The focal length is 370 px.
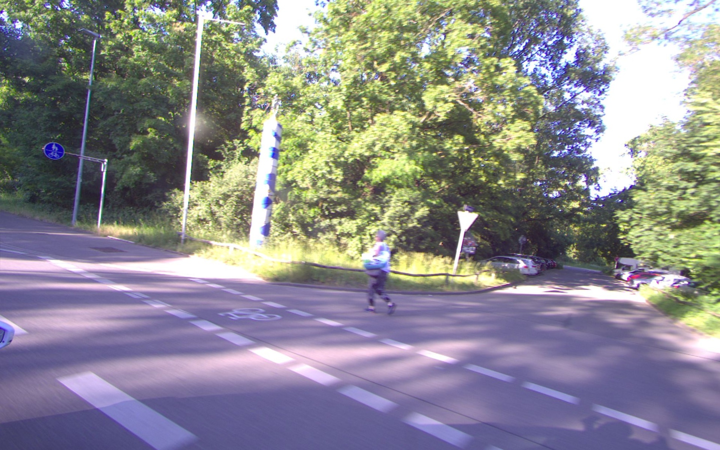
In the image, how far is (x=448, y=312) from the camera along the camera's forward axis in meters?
8.84

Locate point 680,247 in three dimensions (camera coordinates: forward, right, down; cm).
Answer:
(1385, 1194, 45)

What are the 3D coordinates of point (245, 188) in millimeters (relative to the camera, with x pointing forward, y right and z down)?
(15845, -4964, -1907)

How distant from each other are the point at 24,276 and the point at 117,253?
14.5 feet

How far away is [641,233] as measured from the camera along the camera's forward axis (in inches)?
680

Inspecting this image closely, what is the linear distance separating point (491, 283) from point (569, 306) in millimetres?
4009

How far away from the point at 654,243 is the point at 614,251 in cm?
4766

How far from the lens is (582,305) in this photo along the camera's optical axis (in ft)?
45.7

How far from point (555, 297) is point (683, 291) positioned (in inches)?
386

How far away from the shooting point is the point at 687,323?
11.3 m

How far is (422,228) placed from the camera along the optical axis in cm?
1588

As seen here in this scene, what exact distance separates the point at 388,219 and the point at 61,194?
17.5 metres

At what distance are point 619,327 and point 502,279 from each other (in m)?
9.63

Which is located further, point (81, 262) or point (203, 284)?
point (81, 262)

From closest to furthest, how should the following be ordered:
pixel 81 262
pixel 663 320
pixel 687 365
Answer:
pixel 687 365
pixel 81 262
pixel 663 320

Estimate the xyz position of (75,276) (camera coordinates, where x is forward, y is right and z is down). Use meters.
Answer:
(7.41, -5.73, 0.80)

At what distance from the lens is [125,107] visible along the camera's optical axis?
1696cm

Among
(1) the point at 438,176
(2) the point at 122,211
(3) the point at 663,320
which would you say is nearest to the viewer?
(3) the point at 663,320

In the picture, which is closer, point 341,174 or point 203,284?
point 203,284

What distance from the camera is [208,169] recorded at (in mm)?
18000

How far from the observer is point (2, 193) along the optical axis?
2556 centimetres

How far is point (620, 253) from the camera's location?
56.0 meters

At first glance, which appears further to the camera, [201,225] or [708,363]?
[201,225]
